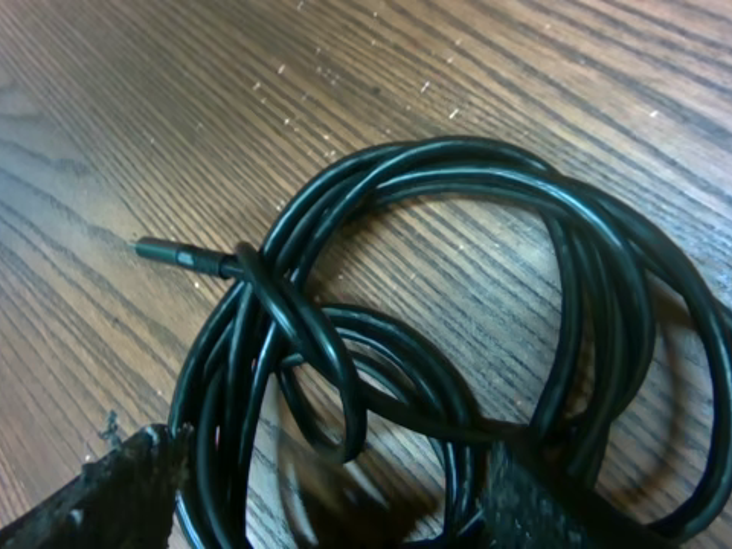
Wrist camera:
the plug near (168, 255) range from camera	17.9 centimeters
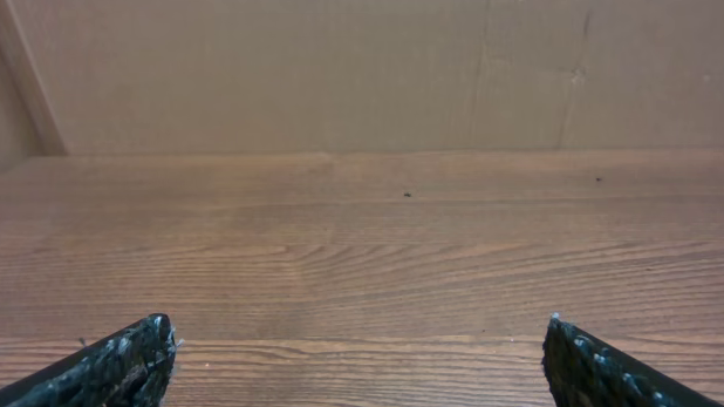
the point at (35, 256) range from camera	40.4 centimeters
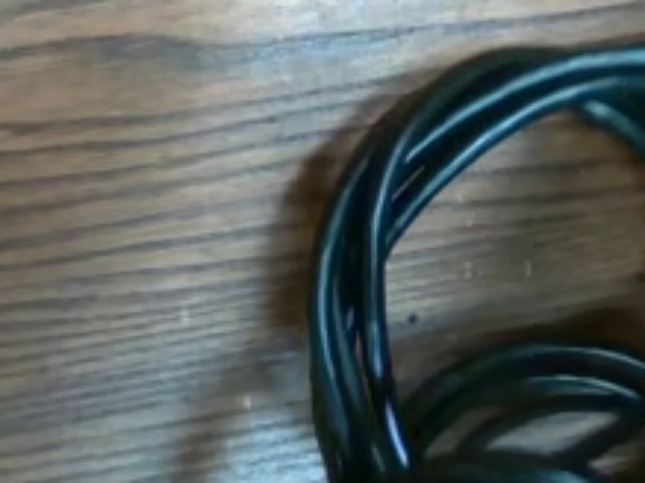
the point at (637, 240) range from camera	20.7 centimeters
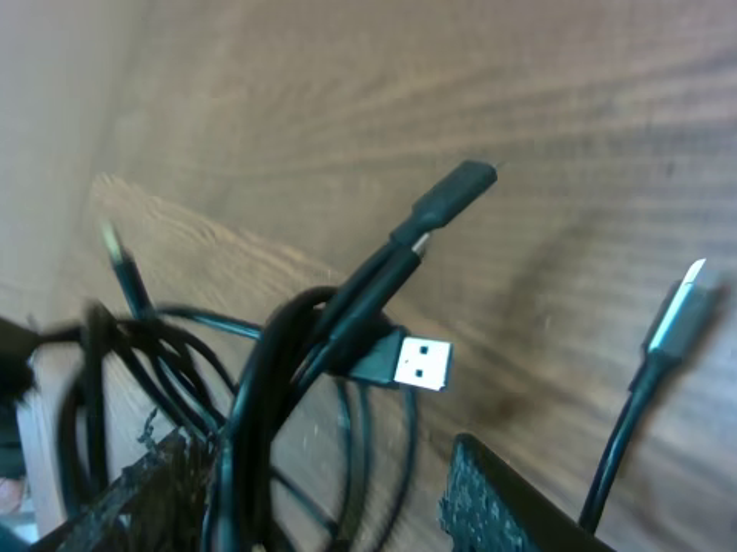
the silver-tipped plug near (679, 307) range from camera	16.1 centimeters
